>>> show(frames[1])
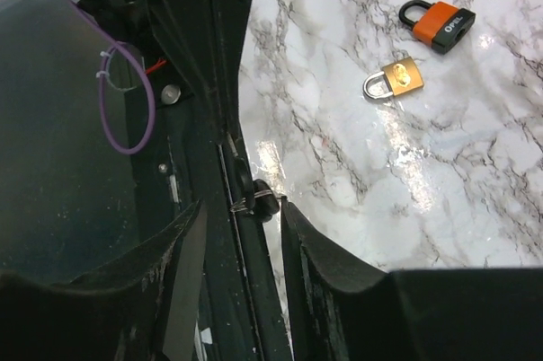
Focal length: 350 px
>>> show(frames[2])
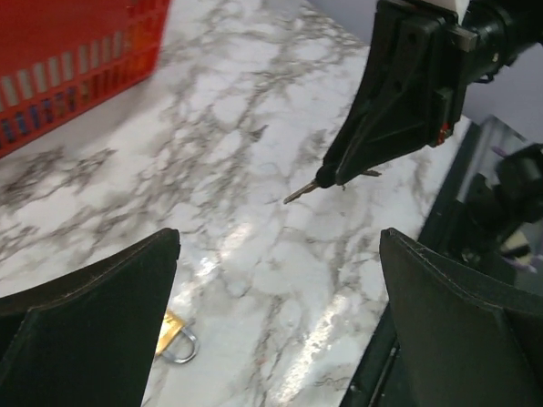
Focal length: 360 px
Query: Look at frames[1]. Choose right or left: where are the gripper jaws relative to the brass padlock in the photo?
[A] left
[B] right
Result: A
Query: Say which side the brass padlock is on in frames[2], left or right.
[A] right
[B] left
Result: B
